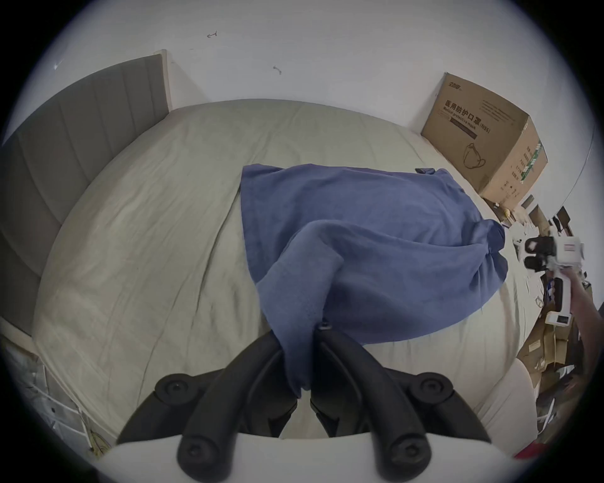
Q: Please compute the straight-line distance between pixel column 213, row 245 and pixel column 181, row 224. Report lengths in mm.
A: About 68 mm.
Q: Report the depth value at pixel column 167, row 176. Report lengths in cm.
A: About 28 cm.
